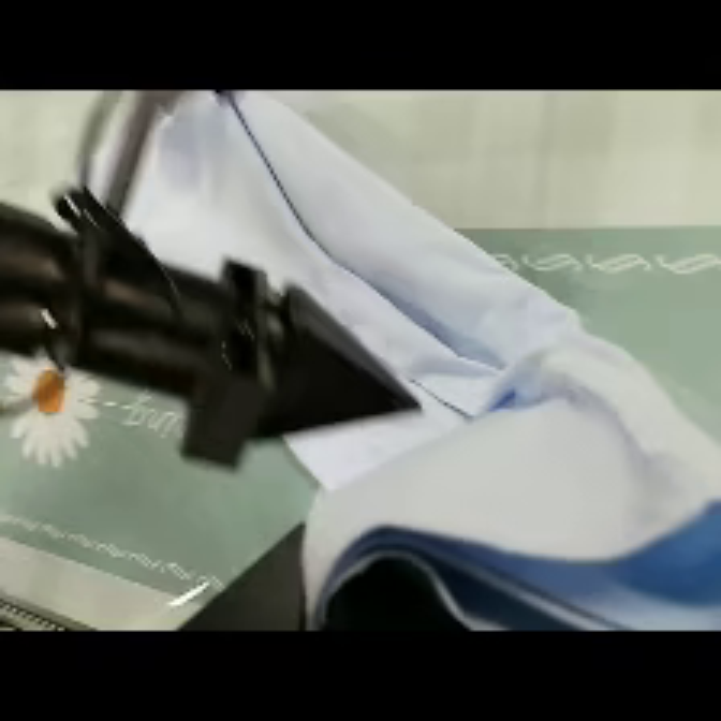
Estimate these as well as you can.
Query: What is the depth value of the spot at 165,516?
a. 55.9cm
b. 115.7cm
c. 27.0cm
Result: a.
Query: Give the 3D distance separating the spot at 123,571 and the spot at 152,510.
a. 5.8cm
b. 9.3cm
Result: a.
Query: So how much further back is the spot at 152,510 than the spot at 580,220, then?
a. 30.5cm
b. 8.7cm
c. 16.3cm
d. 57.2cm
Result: c.
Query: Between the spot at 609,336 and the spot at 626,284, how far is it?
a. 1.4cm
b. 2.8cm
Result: b.
